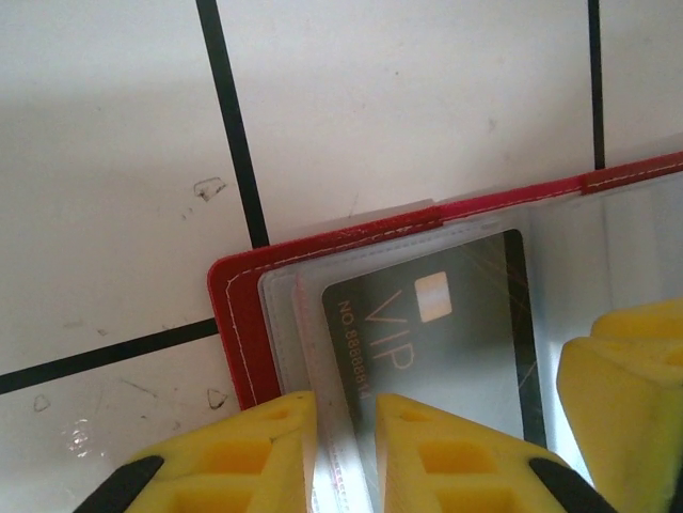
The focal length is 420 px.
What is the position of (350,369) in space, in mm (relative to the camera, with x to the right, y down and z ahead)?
(3, 25, 96)

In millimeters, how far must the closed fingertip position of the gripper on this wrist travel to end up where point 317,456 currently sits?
15

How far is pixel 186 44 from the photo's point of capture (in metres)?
0.084

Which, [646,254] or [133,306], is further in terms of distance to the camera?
[646,254]

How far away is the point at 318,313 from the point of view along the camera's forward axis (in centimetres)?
9.3

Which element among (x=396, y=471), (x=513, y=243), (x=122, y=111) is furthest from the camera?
(x=513, y=243)

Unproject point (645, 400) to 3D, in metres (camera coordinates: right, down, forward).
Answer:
(0.049, 0.023, 0.067)

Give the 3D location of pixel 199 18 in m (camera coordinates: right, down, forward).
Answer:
(-0.028, -0.048, 0.084)

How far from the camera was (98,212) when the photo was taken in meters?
0.084

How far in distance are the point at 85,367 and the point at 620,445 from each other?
10.5 centimetres

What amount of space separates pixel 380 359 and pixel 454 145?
2.19 inches

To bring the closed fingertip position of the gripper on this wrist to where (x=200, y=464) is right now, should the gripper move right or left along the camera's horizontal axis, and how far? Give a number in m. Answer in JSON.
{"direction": "left", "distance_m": 0.023}

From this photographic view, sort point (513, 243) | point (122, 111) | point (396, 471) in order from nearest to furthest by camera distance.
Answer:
point (396, 471) < point (122, 111) < point (513, 243)

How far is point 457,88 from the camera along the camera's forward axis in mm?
103

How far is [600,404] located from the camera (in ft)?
0.264

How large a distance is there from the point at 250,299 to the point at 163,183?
1.19 inches

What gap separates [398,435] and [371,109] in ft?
0.229

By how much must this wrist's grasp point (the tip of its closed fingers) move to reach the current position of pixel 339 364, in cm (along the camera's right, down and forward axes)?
(-0.1, -1.0, 0.2)

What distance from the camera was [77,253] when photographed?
84mm

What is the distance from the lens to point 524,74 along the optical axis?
0.108 metres

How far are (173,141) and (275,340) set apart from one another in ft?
0.153

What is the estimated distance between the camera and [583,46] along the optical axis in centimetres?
11.2

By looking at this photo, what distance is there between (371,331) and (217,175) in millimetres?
48

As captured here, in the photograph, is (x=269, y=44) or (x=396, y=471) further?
(x=269, y=44)

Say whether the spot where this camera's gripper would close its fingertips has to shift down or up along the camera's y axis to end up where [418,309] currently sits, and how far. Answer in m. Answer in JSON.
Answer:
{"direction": "up", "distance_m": 0.022}

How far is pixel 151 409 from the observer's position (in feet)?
0.309

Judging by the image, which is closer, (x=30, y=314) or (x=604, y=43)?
(x=30, y=314)
